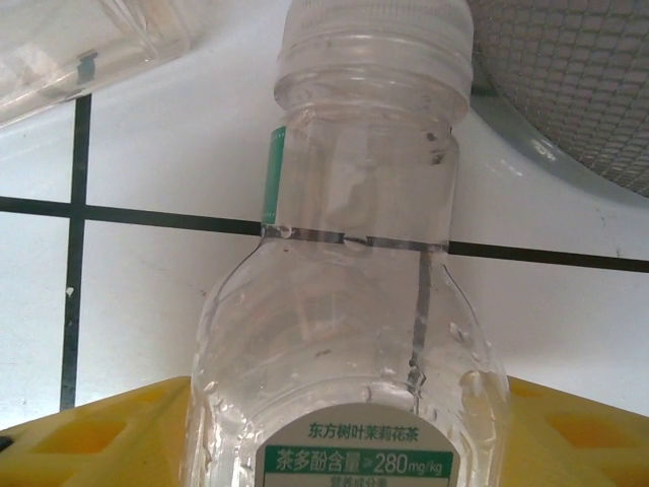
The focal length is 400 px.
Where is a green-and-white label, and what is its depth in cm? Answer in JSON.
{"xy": [350, 445], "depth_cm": 6.6}
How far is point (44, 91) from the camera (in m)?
0.104
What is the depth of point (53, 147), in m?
0.106
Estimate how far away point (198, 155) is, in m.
0.110
